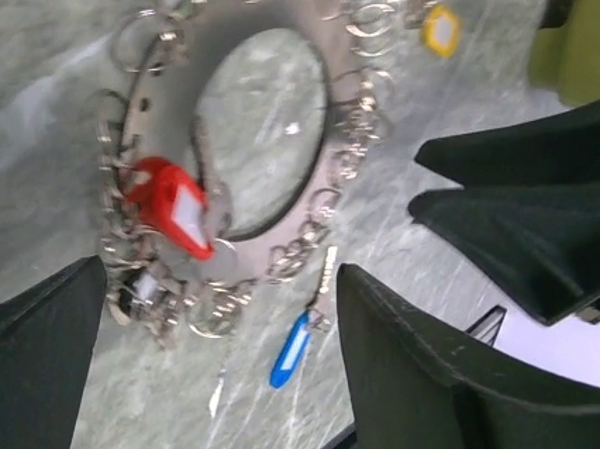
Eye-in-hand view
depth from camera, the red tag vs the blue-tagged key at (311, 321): closer
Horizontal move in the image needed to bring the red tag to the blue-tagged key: right.
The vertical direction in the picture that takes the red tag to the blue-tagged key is down.
